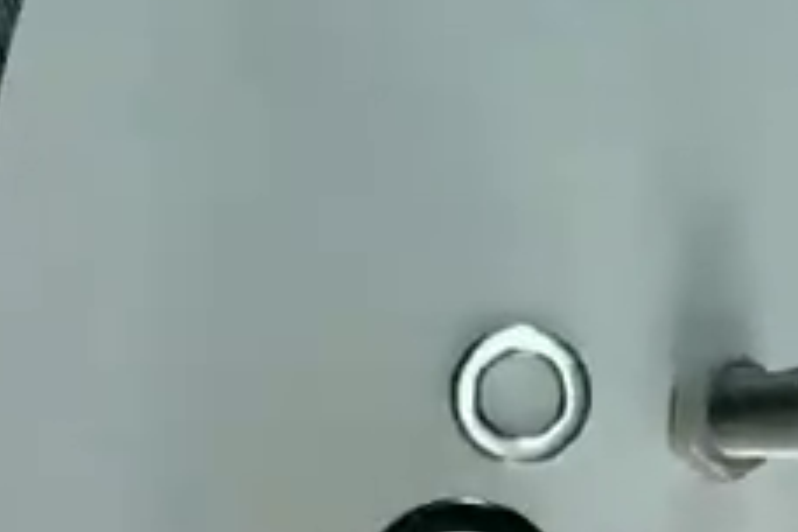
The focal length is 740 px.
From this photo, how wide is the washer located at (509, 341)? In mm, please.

approx. 35 mm

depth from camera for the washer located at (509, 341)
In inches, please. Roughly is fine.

approx. 8 in

